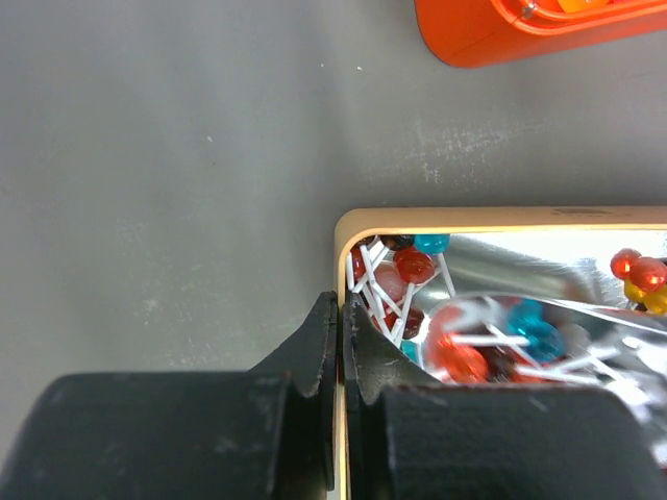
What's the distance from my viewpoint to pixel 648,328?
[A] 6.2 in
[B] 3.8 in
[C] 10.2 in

A

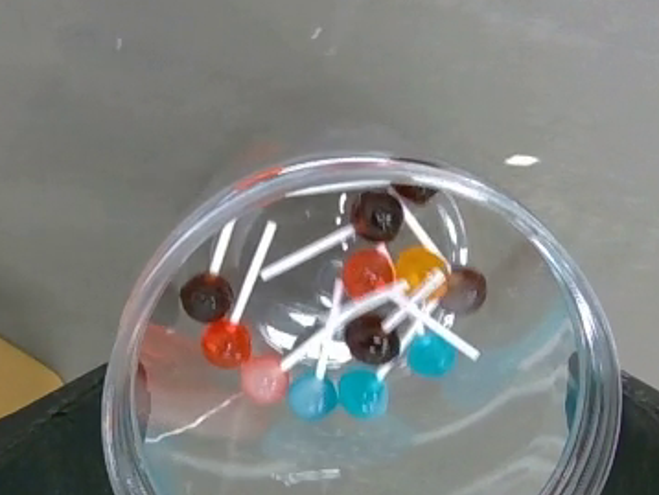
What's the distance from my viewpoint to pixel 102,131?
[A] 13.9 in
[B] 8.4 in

B

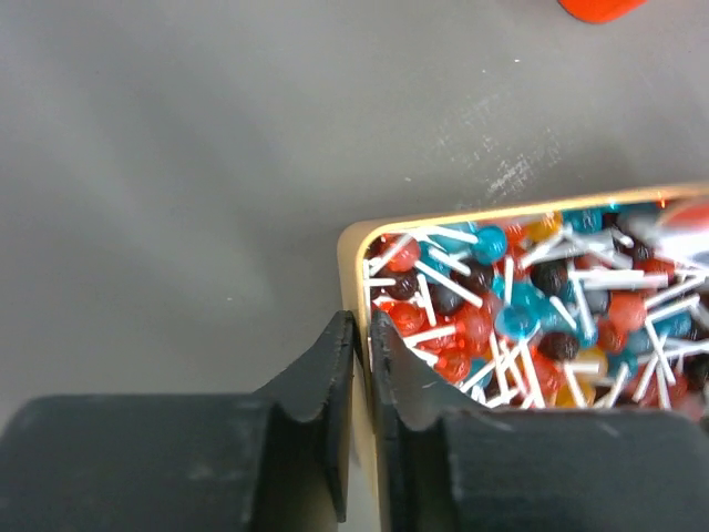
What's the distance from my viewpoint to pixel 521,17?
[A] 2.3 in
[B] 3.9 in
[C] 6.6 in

C

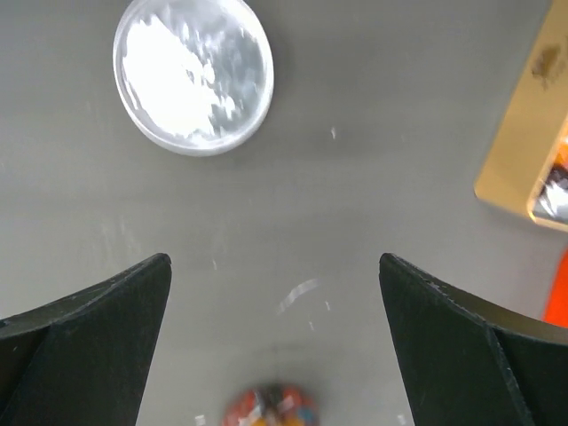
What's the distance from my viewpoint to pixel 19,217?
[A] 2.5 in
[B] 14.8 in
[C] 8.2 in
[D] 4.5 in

C

